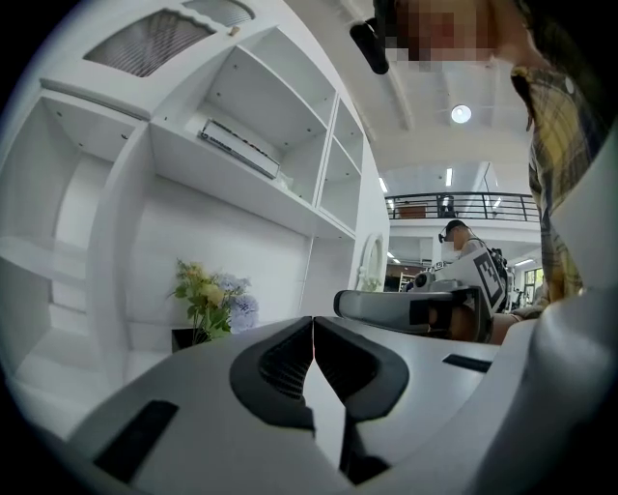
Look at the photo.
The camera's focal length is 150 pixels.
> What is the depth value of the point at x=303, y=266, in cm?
~72.7 cm
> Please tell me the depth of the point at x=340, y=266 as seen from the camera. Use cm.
~63.7 cm
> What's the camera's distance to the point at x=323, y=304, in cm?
~64.3 cm
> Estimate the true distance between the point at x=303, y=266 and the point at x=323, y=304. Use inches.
~8.2 in
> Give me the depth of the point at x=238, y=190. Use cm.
~33.7 cm
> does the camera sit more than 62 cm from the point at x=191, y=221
no
